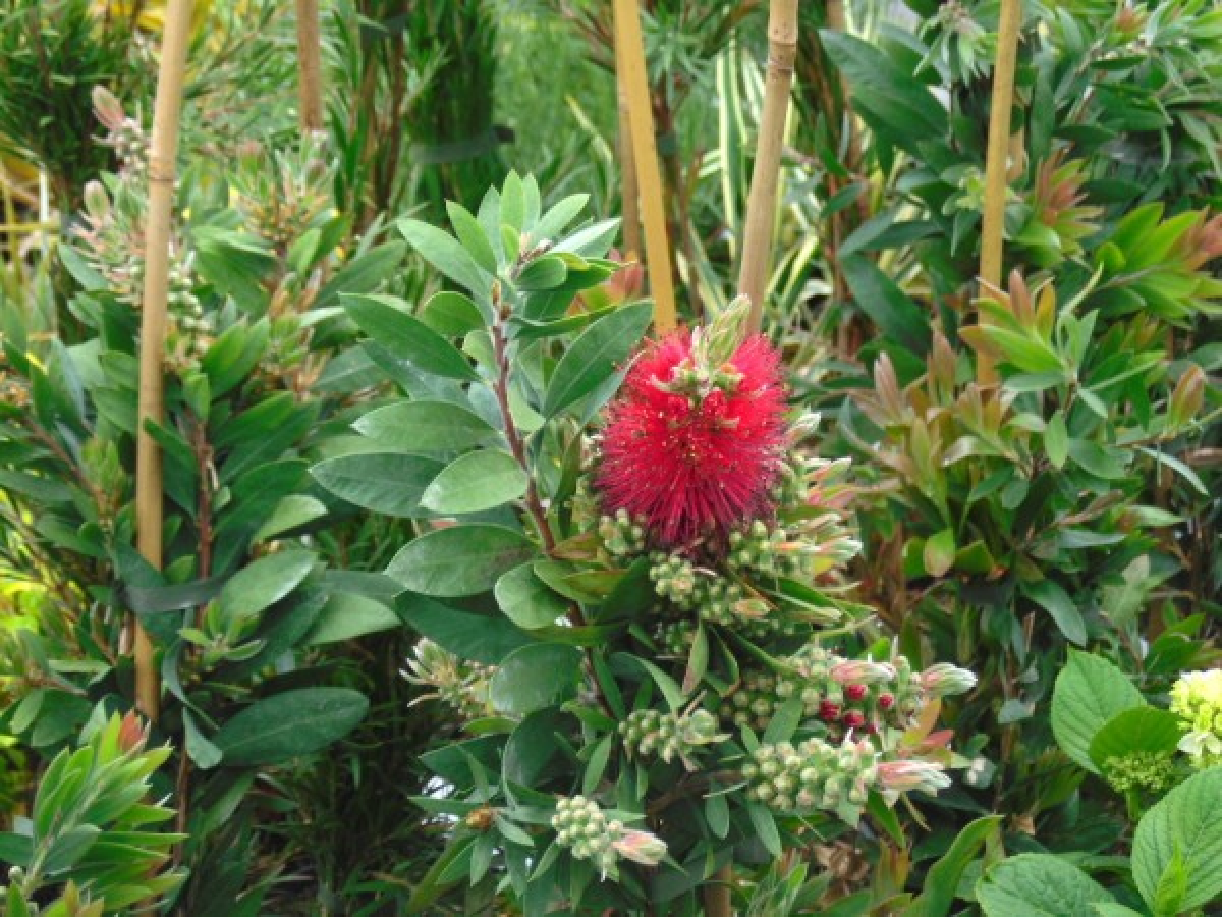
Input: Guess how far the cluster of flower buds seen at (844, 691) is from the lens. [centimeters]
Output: 94.8cm
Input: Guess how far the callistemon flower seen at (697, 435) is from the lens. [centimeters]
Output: 88.5cm
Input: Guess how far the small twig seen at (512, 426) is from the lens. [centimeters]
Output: 92.1cm
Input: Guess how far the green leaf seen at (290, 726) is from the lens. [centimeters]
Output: 107.9cm
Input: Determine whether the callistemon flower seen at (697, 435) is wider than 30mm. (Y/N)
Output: Y
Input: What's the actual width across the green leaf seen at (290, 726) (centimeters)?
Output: 2.8cm
